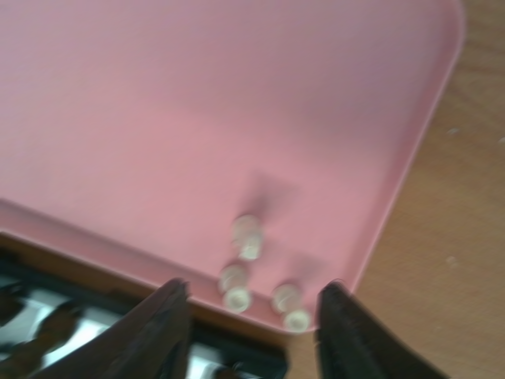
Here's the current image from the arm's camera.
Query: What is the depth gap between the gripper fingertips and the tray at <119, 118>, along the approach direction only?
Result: About 9.7 centimeters along the axis.
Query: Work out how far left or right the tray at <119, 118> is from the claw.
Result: 7.7 centimeters to the left.
